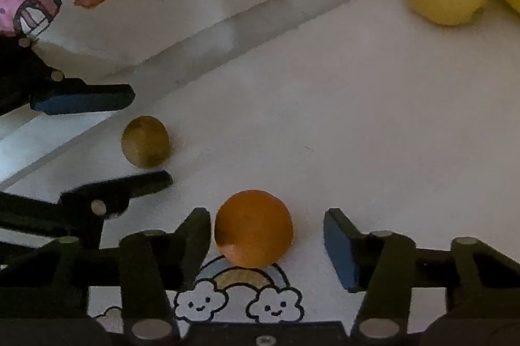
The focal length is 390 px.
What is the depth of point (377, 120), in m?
0.20
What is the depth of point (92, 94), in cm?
19.4
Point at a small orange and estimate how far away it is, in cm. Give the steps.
Pixel: (254, 226)
Edge pixels: (254, 190), (254, 267)
Size in the image = 267 − 190 = 77 px
Real size ≈ 3.2 cm
Depth = focal length × real size ÷ size in the image = 390 × 3.2 ÷ 77 = 16.2 cm
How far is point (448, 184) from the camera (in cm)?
16.7
